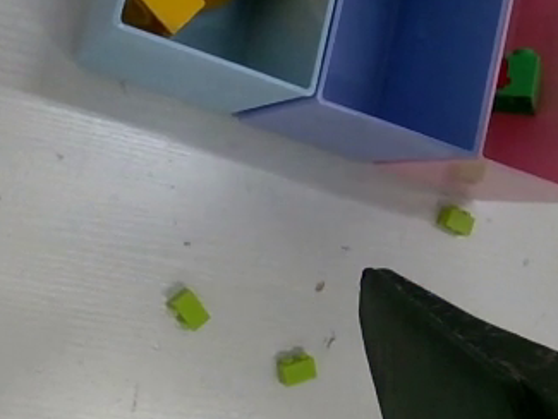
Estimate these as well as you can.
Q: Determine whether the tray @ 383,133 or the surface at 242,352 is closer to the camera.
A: The tray @ 383,133.
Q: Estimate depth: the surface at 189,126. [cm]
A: 29.1 cm.
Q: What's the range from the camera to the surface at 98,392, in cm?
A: 27.5 cm.
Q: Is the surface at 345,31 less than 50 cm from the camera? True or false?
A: True.
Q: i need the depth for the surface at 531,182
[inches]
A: 11.6 in.
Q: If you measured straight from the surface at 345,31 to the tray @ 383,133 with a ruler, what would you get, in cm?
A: 8.4 cm.
